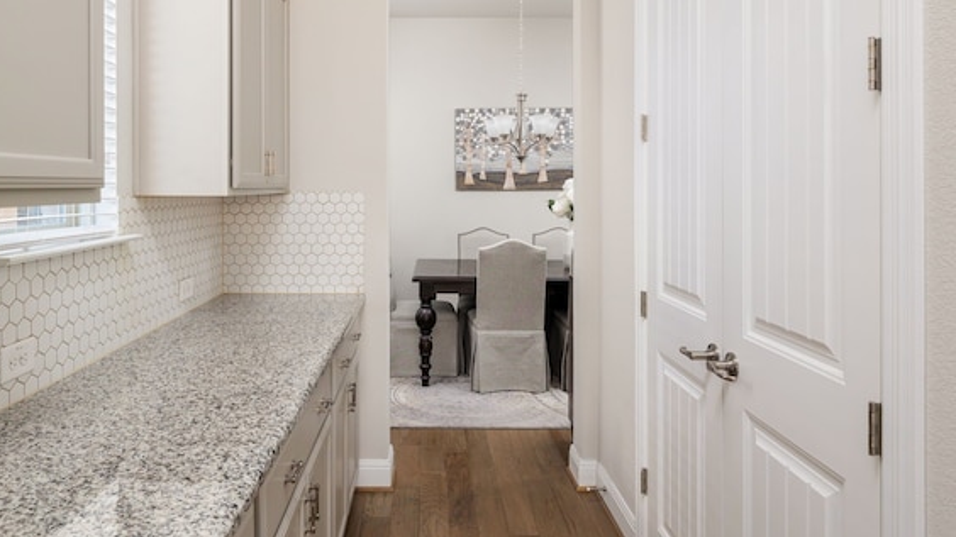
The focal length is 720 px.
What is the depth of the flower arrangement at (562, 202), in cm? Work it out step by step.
Endpoints: (572, 177), (572, 222)
Real span: about 24.7 cm
Apparent span = 222 - 177 = 45 px
Distance from the camera = focal length * real span / apparent span = 720 * 24.7 / 45 = 395.2 cm
